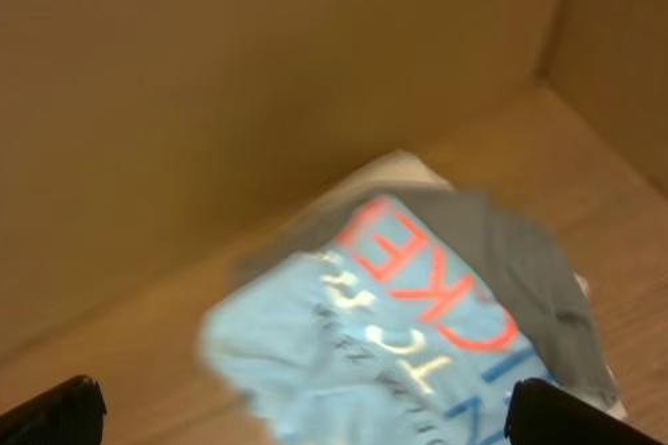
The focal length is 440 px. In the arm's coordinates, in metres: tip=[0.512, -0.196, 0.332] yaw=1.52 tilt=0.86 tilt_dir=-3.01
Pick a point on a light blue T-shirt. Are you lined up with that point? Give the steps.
Light blue T-shirt: at (372, 351)
Where the gripper would land if lowered straight down: (375, 422)
Error right in the image: about 0.001 m
Error up in the image: about 0.049 m
Image right, in the arm's axes = (cos(yaw), sin(yaw)) = (cos(1.52), sin(1.52)) = (0.051, 0.999)
Image up, in the arm's axes = (-sin(yaw), cos(yaw)) = (-0.999, 0.051)
Move = error right * image right + error up * image up = 0.001 * (0.051, 0.999) + 0.049 * (-0.999, 0.051) = (-0.049, 0.003) m
Goal = tip + move = (0.512, -0.196) + (-0.049, 0.003) = (0.463, -0.193) m
Length of the move = sqrt((-0.049)^2 + 0.003^2) = 0.049 m
Lined up (within 0.02 m)? 0.049 >= 0.02, so no
